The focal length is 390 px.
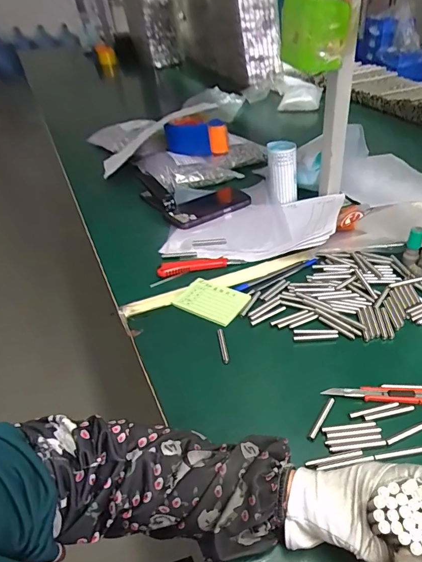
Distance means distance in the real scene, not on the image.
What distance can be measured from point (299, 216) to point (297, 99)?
34.66 inches

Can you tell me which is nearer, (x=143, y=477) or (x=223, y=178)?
(x=143, y=477)

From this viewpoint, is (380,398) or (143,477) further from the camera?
(380,398)

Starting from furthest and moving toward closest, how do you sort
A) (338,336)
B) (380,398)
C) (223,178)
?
(223,178), (338,336), (380,398)

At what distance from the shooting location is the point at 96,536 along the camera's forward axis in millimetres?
298

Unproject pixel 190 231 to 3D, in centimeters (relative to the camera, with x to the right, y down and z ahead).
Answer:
(-2.9, -8.3, 80.5)

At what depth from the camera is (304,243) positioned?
24.54 inches

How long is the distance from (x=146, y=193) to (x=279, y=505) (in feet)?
2.542

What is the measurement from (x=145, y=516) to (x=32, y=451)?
0.334 ft

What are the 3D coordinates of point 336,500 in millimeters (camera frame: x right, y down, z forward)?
(95, 167, 259)

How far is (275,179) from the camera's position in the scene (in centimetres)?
81.4

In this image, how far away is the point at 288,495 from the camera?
0.914 feet

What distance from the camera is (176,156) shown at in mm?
1008

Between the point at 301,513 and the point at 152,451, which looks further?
the point at 152,451

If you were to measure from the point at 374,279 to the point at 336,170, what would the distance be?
0.283m

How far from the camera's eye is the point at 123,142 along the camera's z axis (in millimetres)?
1176

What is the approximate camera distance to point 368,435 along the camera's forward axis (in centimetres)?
36.6

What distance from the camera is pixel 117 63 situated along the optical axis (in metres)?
2.456

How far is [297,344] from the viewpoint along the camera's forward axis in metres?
0.501

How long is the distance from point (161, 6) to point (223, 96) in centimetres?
96.3

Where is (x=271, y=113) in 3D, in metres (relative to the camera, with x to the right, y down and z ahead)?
(0.246, -0.582, 1.559)

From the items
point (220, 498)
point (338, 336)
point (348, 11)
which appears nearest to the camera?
point (220, 498)

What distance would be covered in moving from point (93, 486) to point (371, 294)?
1.456 ft
